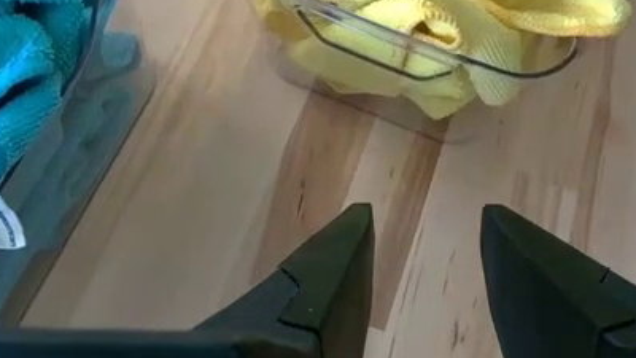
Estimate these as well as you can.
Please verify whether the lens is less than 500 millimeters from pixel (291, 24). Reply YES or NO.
YES
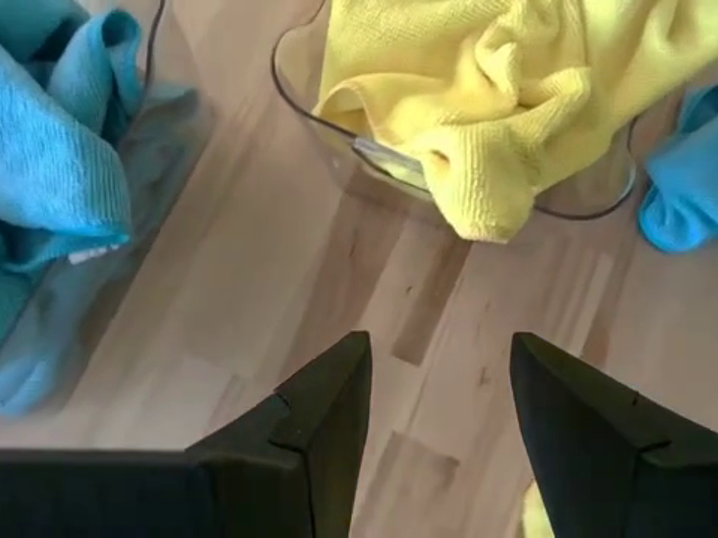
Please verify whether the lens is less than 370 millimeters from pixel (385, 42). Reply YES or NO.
YES
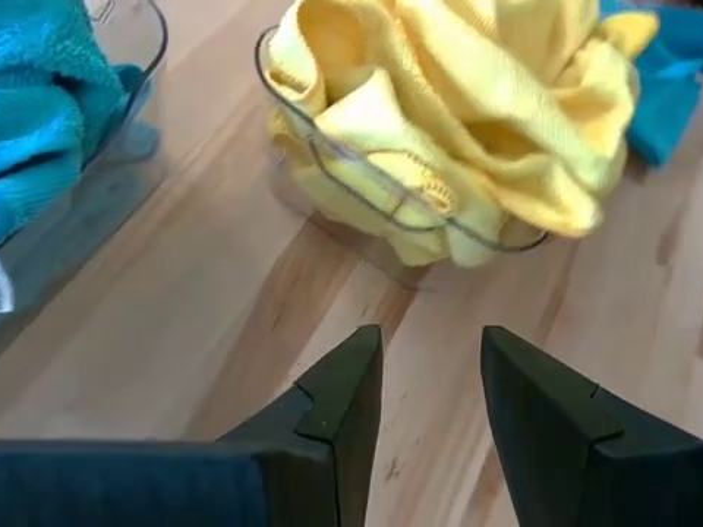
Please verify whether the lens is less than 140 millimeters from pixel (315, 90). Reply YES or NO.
NO
